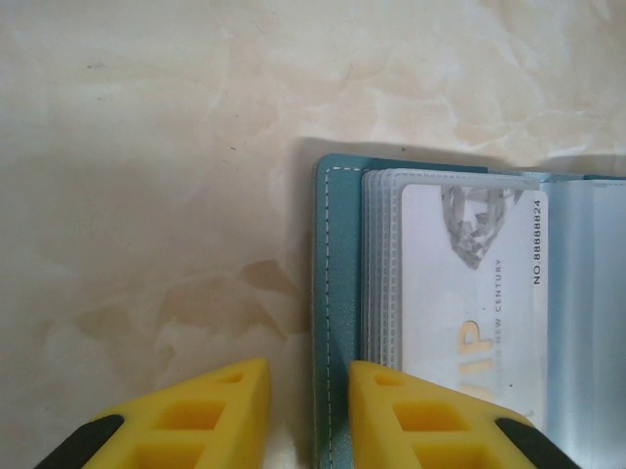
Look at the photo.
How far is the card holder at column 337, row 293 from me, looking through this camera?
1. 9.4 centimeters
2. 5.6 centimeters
1. 9.4 centimeters
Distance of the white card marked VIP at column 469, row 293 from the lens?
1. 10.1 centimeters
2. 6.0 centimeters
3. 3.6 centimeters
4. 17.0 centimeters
1. 10.1 centimeters
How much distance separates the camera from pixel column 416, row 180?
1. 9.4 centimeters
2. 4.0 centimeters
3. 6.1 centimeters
1. 9.4 centimeters
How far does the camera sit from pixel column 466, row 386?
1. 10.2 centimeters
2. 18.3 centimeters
1. 10.2 centimeters
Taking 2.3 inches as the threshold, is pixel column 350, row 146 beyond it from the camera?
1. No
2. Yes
2. Yes
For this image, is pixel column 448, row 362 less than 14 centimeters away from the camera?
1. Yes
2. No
1. Yes
